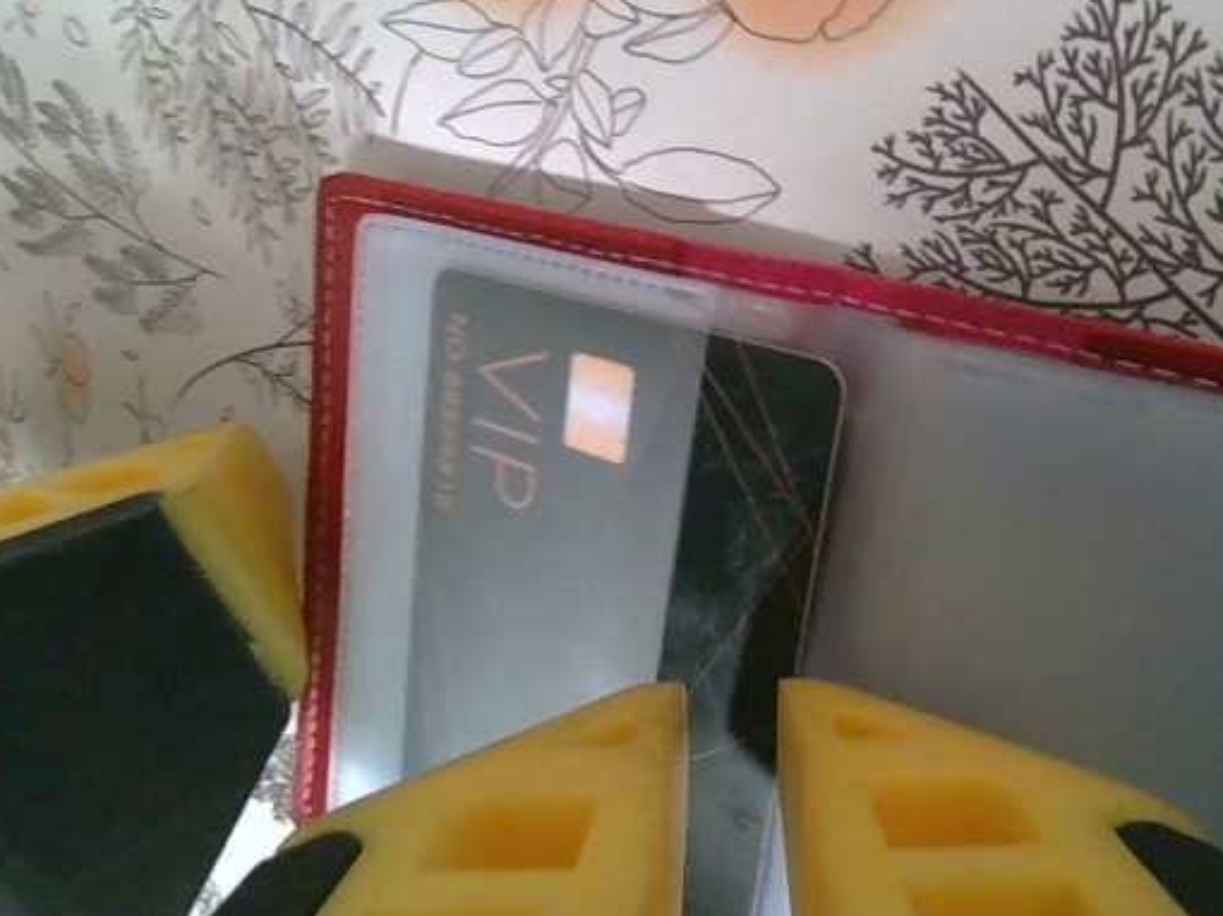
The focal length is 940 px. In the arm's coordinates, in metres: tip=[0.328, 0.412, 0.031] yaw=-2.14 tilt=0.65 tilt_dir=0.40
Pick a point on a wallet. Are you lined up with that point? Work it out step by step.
Wallet: pixel (1027, 487)
Spot straight below the gripper: (779, 687)
Offset right in the picture ≈ 0.026 m
Offset up in the picture ≈ 0.024 m
Picture right, in the arm's axes = (cos(yaw), sin(yaw)) = (cos(-2.14), sin(-2.14)) = (-0.539, -0.842)
Picture up, in the arm's axes = (-sin(yaw), cos(yaw)) = (0.842, -0.539)
Move = offset right * picture right + offset up * picture up = 0.026 * (-0.539, -0.842) + 0.024 * (0.842, -0.539) = (0.006, -0.035) m
Target = tip + move = (0.328, 0.412) + (0.006, -0.035) = (0.334, 0.377) m
Length of the move = sqrt(0.006^2 + (-0.035)^2) = 0.036 m
Lined up (within 0.02 m)? 0.036 >= 0.02, so no
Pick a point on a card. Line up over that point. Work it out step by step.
Card: pixel (571, 487)
Spot straight below the gripper: (779, 687)
Offset right in the picture ≈ -0.027 m
Offset up in the picture ≈ 0.020 m
Picture right, in the arm's axes = (cos(yaw), sin(yaw)) = (cos(-2.14), sin(-2.14)) = (-0.539, -0.842)
Picture up, in the arm's axes = (-sin(yaw), cos(yaw)) = (0.842, -0.539)
Move = offset right * picture right + offset up * picture up = -0.027 * (-0.539, -0.842) + 0.020 * (0.842, -0.539) = (0.031, 0.012) m
Target = tip + move = (0.328, 0.412) + (0.031, 0.012) = (0.359, 0.424) m
Length of the move = sqrt(0.031^2 + 0.012^2) = 0.033 m
Lined up already (within 0.02 m)? 0.033 >= 0.02, so no
